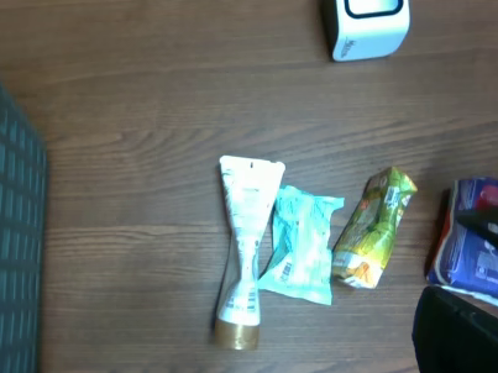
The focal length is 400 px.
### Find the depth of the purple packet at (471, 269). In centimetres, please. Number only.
41.3

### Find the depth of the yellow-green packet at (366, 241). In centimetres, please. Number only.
42.3

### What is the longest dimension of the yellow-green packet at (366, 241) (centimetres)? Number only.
13.5

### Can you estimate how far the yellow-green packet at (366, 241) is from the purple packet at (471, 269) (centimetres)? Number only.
11.0

